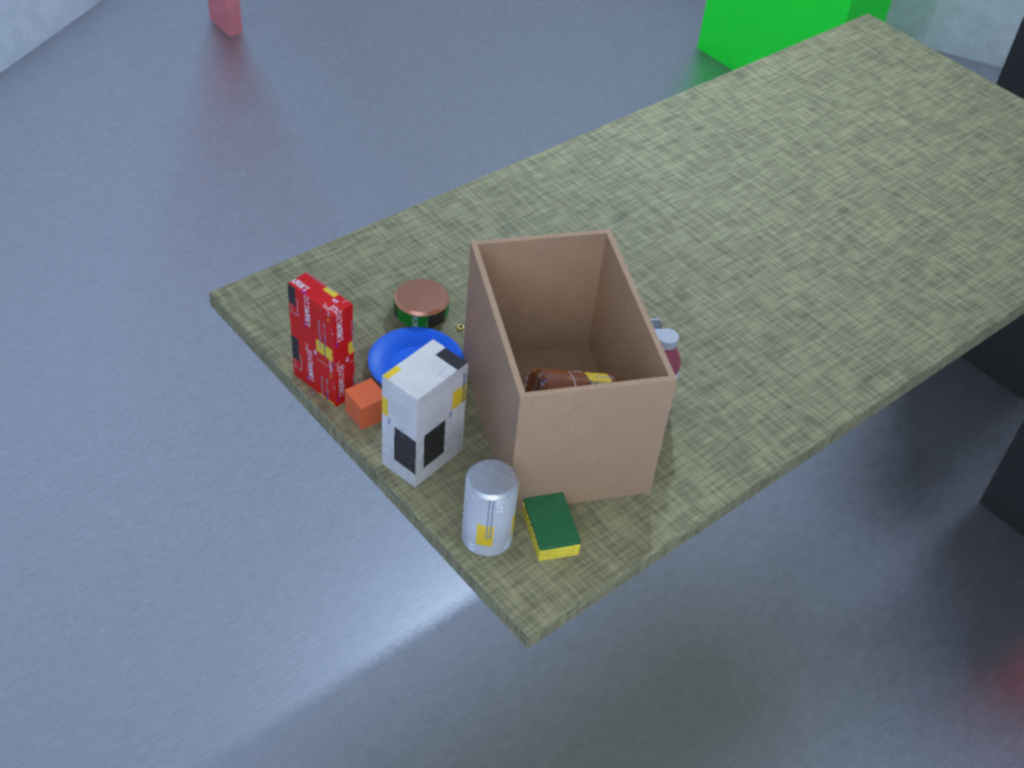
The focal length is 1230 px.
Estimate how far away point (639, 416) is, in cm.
156.0
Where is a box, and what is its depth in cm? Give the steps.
Position in the image: (423, 412)
Opposite edges: (382, 413), (464, 413)
Apparent size = 464 − 382 = 82 px
Physical size ≈ 11.3 cm
Depth = focal length × physical size / apparent size = 1230 × 11.3 / 82 = 169.5 cm
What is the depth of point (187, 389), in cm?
302.7
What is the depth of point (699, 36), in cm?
431.7
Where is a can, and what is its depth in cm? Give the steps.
Position in the image: (421, 303)
Opposite edges: (394, 303), (448, 303)
Apparent size = 448 − 394 = 54 px
Physical size ≈ 8.2 cm
Depth = focal length × physical size / apparent size = 1230 × 8.2 / 54 = 186.8 cm
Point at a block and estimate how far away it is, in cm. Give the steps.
Position in the image: (364, 403)
Opposite edges: (356, 385), (373, 424)
Apparent size = √((373 − 356)² + (424 − 385)²) = 43 px
Physical size ≈ 5.9 cm
Depth = focal length × physical size / apparent size = 1230 × 5.9 / 43 = 168.8 cm
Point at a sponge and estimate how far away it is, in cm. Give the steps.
Position in the image: (551, 526)
Opposite edges: (529, 533), (572, 519)
Apparent size = √((572 − 529)² + (533 − 519)²) = 45 px
Physical size ≈ 6.0 cm
Depth = focal length × physical size / apparent size = 1230 × 6.0 / 45 = 164.0 cm
